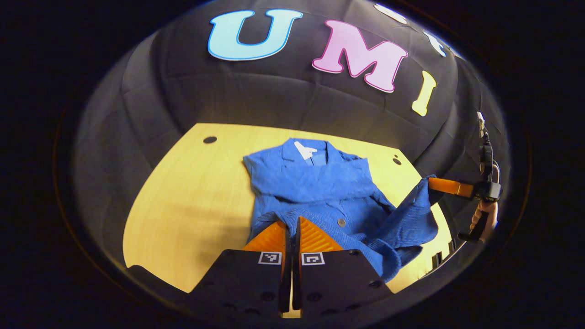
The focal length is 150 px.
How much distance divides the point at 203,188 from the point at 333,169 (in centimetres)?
36.1

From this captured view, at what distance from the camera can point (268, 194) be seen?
0.305 metres

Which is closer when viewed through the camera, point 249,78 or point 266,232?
point 266,232

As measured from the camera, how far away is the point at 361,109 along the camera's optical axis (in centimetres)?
50.7

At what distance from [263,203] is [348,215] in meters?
0.202

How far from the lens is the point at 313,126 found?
57.5cm

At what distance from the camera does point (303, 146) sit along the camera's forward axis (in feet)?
1.618

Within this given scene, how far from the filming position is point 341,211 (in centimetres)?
32.2

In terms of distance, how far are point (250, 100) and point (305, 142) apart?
11.35 inches

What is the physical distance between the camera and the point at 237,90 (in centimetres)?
46.2

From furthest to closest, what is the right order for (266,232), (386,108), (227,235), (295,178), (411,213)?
(386,108), (295,178), (227,235), (411,213), (266,232)

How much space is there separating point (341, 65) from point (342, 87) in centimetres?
9.9

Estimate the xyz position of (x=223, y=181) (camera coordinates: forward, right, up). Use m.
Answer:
(0.353, -0.179, -0.042)

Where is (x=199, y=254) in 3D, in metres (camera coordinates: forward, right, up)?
(0.200, -0.184, -0.199)

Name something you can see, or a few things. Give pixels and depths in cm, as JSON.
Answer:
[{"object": "button", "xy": [341, 222], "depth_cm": 29.9}, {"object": "blue shirt", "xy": [316, 183], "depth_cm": 36.1}, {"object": "wooden table", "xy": [192, 201], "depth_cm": 28.8}, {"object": "white label", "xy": [305, 150], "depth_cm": 47.1}]

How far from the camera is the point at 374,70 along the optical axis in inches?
13.70

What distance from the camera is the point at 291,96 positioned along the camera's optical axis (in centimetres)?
47.1

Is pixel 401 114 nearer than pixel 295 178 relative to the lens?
No
